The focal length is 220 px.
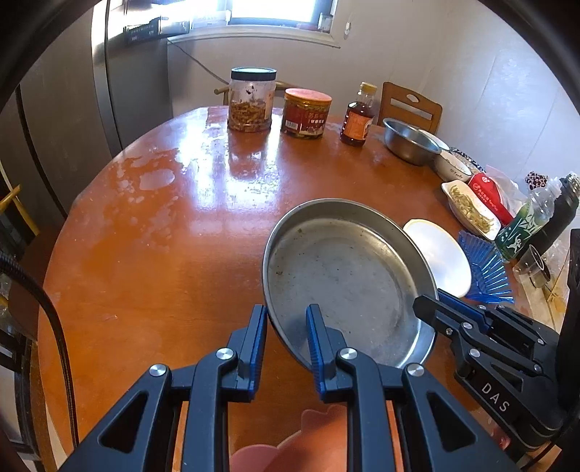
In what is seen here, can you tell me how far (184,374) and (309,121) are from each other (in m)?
0.46

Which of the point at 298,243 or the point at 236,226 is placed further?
the point at 236,226

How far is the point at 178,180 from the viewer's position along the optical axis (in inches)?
11.76

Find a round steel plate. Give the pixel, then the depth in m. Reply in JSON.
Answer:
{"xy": [344, 276], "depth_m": 0.156}

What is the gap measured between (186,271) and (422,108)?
54.76 inches

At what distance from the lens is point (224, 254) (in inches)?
9.20

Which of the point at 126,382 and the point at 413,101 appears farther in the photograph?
the point at 413,101

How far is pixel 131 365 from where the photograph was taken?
14.7 centimetres

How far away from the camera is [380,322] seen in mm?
146

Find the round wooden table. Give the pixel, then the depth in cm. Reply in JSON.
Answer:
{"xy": [164, 224], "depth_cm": 24.5}

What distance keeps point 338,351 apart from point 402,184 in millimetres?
409

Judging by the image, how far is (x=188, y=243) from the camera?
23.5 cm

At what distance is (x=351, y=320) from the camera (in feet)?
0.47

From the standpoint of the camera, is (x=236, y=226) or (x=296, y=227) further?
(x=236, y=226)

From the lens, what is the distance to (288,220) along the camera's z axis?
0.15m

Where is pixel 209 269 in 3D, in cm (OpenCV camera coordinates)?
(-8.1, 1.6, 22.1)

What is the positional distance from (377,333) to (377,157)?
0.43 metres

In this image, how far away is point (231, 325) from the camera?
7.50 inches

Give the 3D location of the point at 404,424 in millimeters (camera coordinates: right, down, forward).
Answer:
(40, 59, 52)
